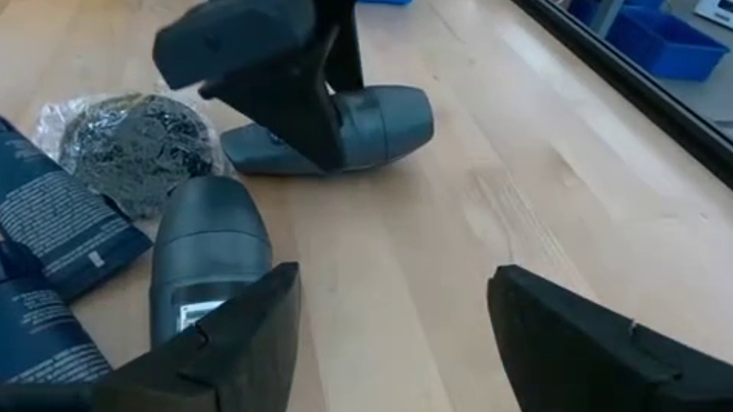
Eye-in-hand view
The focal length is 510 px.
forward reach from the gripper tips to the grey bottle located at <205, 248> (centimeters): 6.2
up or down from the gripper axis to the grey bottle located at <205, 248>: down
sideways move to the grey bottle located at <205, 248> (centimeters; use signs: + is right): -5.9
